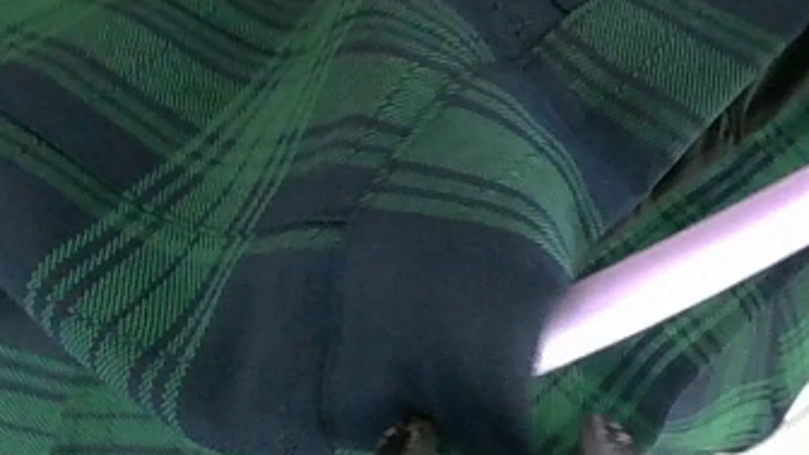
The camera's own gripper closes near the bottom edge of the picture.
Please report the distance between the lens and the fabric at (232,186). About 17.7 cm.
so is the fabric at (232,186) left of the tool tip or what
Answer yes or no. Yes.
